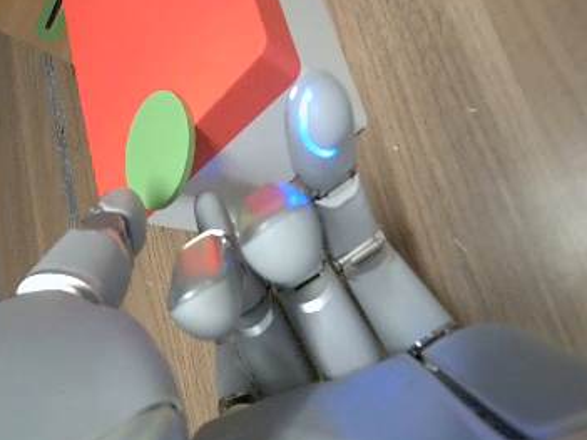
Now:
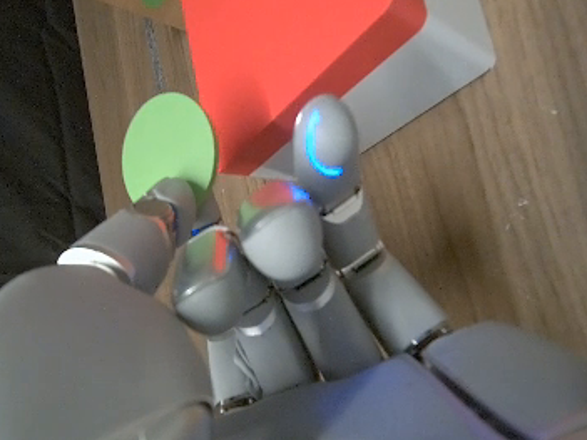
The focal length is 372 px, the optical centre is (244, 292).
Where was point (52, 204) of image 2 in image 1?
out of view
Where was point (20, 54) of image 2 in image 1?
out of view
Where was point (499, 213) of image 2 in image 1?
hidden
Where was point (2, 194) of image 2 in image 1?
out of view
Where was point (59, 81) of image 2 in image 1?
out of view
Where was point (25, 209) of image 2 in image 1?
out of view
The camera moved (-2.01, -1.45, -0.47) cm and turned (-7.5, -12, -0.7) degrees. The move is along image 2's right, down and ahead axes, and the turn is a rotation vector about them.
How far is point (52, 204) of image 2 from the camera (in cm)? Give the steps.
Same point in image 1: out of view, so can't triangulate
Estimated depth ≈ 60.2 cm
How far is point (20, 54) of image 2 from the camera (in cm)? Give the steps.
Same point in image 1: out of view, so can't triangulate
Estimated depth ≈ 61.8 cm
